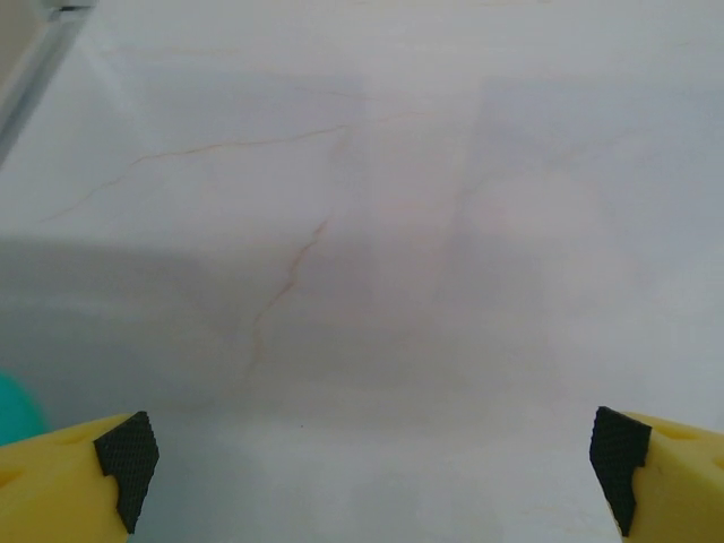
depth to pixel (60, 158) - 273 mm
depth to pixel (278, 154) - 266 mm
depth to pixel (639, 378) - 196 mm
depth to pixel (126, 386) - 206 mm
